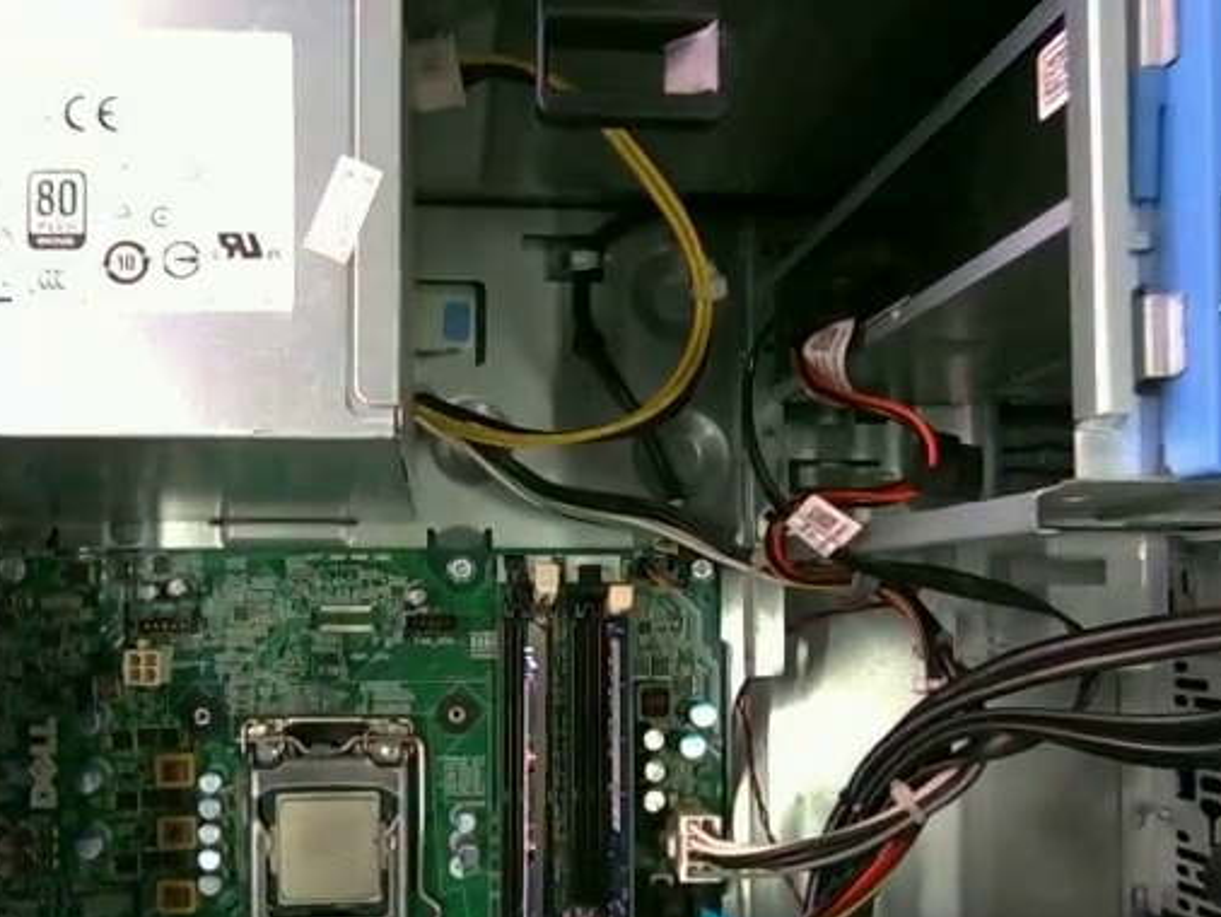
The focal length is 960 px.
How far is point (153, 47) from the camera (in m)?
0.143
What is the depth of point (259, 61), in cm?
14.4
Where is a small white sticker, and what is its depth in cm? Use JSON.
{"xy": [1055, 54], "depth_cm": 16.0}
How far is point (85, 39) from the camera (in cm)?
14.3
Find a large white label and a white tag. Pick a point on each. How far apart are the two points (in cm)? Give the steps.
Large white label: pixel (6, 167), depth ~ 14.2 cm
White tag: pixel (353, 182), depth ~ 14.5 cm
Gap in the image plane ~ 5.2 cm
Depth gap = 14.5 - 14.2 = 0.3 cm
Straight-line distance = sqrt(gap in the image plane**2 + depth gap**2) = sqrt(5.2**2 + 0.3**2) = 5.2 cm
